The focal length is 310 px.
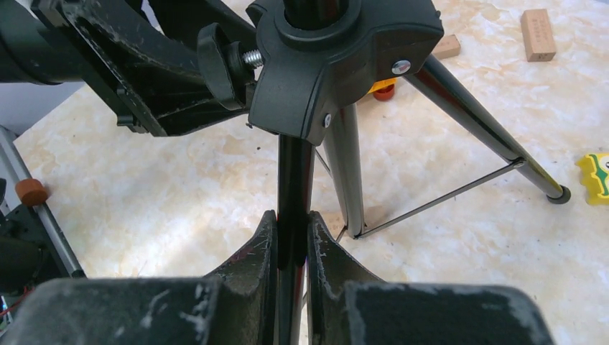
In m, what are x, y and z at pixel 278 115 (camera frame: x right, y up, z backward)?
(-0.008, 0.019, -0.099)

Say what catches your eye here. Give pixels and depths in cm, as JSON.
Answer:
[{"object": "tripod hub", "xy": [337, 57], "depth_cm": 10.1}]

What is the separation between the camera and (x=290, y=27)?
0.338ft

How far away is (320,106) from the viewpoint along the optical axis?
0.101 meters

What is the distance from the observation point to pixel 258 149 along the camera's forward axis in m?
0.408

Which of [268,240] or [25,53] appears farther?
[25,53]

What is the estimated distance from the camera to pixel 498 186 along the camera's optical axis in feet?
1.073

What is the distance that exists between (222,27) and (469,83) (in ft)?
1.057

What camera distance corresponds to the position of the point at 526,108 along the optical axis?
35.8cm

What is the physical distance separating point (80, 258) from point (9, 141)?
0.295m

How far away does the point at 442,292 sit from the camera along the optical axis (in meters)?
0.033

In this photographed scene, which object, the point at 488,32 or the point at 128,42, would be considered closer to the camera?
the point at 128,42

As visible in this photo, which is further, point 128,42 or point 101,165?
point 101,165

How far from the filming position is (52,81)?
174 millimetres

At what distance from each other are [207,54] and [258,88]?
0.023m

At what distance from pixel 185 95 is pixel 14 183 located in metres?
0.471

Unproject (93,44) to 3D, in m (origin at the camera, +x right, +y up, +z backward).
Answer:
(-0.090, 0.055, -0.130)

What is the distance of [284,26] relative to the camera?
0.104 meters
